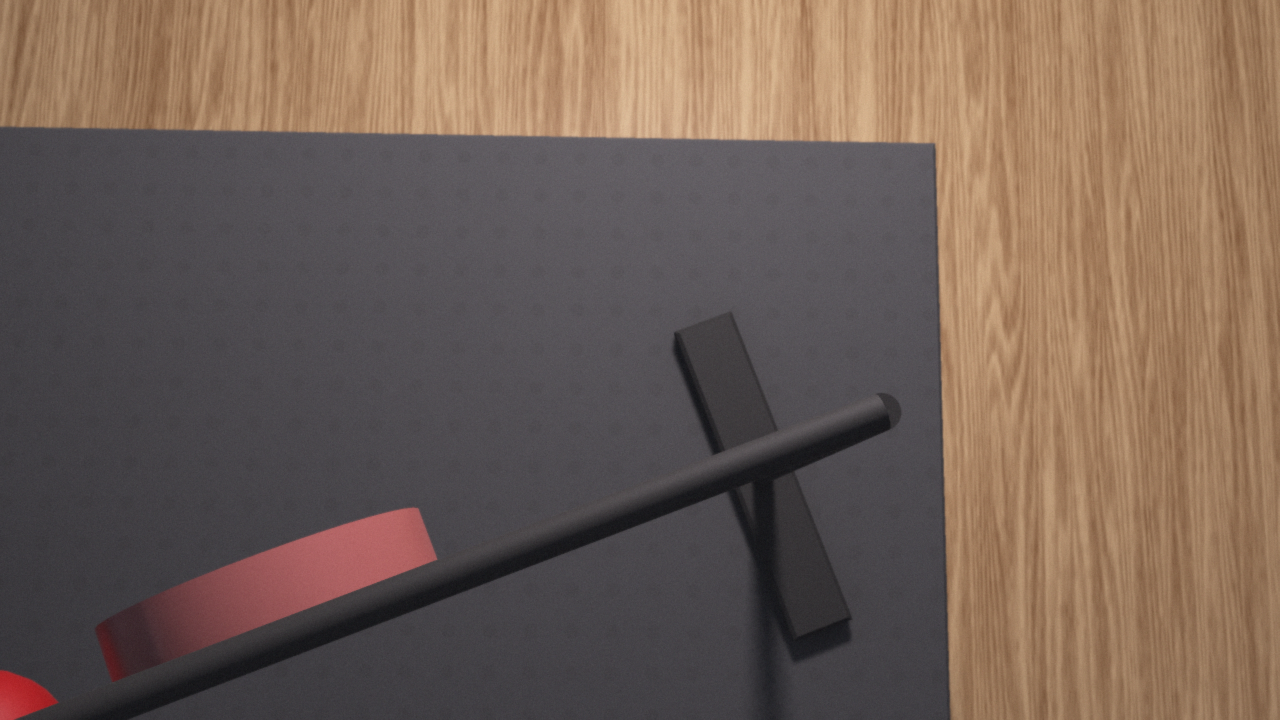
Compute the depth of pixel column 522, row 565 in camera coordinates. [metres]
0.327m.

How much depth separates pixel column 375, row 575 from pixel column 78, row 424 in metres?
0.259m.

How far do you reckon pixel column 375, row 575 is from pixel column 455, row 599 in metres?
0.257m.

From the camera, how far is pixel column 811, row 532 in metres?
0.601m.

